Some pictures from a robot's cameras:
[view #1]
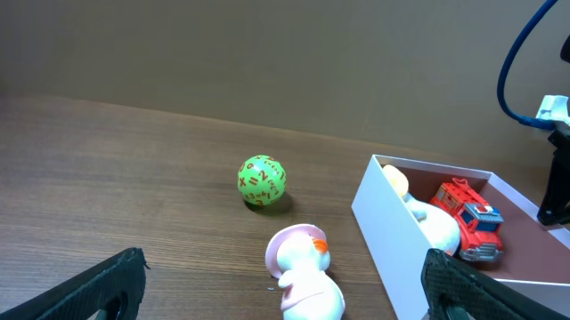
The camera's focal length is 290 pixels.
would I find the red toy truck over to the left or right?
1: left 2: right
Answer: 2
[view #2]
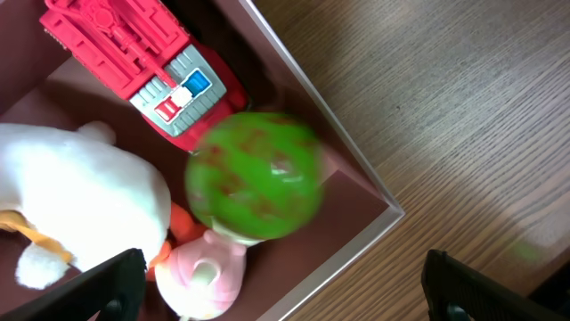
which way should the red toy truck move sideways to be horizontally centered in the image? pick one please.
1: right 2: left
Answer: 1
